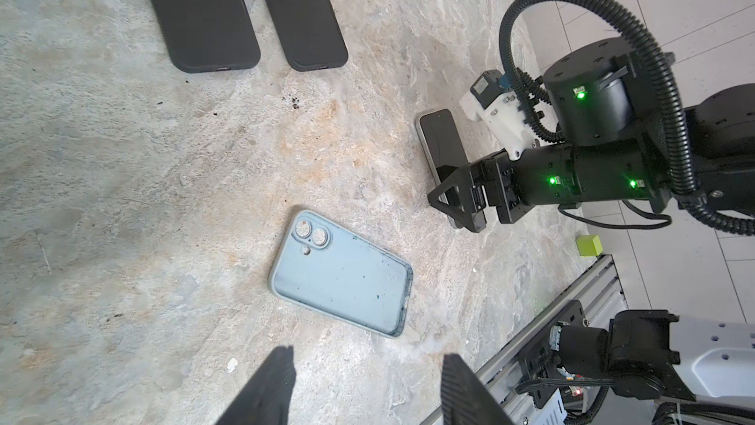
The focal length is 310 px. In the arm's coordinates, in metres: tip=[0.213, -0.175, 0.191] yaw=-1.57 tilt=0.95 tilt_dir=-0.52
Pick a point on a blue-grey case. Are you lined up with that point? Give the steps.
Blue-grey case: pixel (346, 279)
Going straight down, the gripper lands at: (223, 323)
Gap right in the image ≈ 0.107 m
Gap up in the image ≈ 0.031 m
Image right, in the arm's axes = (cos(yaw), sin(yaw)) = (cos(-1.57), sin(-1.57)) = (0.001, -1.000)
Image up, in the arm's axes = (-sin(yaw), cos(yaw)) = (1.000, 0.001)
Move = gap right × image right + gap up × image up = 0.107 × (0.001, -1.000) + 0.031 × (1.000, 0.001) = (0.031, -0.107) m
Goal = tip + move = (0.213, -0.175) + (0.031, -0.107) = (0.244, -0.282) m
Length of the move = √(0.031² + (-0.107)²) = 0.111 m
Lined up (within 0.02 m)? 0.111 ≥ 0.02, so no
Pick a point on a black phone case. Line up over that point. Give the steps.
Black phone case: pixel (203, 49)
Going straight down, the gripper lands at: (223, 323)
Gap right in the image ≈ -0.046 m
Gap up in the image ≈ 0.201 m
Image right, in the arm's axes = (cos(yaw), sin(yaw)) = (cos(-1.57), sin(-1.57)) = (0.001, -1.000)
Image up, in the arm's axes = (-sin(yaw), cos(yaw)) = (1.000, 0.001)
Move = gap right × image right + gap up × image up = -0.046 × (0.001, -1.000) + 0.201 × (1.000, 0.001) = (0.201, 0.046) m
Goal = tip + move = (0.213, -0.175) + (0.201, 0.046) = (0.414, -0.129) m
Length of the move = √(0.201² + 0.046²) = 0.206 m
Lined up before the move (within 0.02 m)? 0.206 ≥ 0.02, so no
